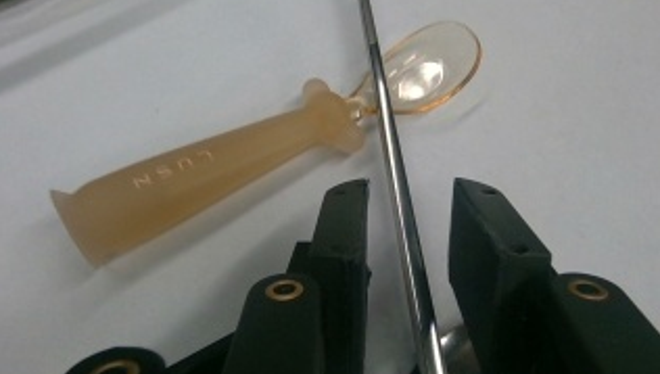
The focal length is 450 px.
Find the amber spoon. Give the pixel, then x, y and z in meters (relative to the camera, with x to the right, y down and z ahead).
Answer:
(241,161), at (-0.024, -0.007, 0.129)

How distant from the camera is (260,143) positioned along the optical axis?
132 millimetres

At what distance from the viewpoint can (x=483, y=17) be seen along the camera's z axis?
18.0 centimetres

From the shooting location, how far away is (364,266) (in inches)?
3.11

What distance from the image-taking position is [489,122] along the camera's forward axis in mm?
154

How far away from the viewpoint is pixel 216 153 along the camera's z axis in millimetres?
124

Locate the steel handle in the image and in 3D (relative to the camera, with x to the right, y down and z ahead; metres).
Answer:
(393, 161), at (0.020, -0.008, 0.137)

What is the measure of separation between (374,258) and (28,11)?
0.142m

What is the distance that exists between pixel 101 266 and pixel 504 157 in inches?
4.84

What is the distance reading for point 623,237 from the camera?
0.449 ft

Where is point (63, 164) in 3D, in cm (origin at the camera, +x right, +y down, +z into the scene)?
(-7.5, -0.7, 13.4)

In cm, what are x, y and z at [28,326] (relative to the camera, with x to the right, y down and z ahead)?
(-7.1, 3.3, 11.3)

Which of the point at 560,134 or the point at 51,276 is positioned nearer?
the point at 51,276

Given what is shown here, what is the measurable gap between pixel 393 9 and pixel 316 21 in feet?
0.106

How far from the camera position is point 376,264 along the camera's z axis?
12.5 cm

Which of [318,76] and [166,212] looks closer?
[166,212]

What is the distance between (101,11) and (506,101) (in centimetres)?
14.6

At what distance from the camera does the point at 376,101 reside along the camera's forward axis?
0.480ft
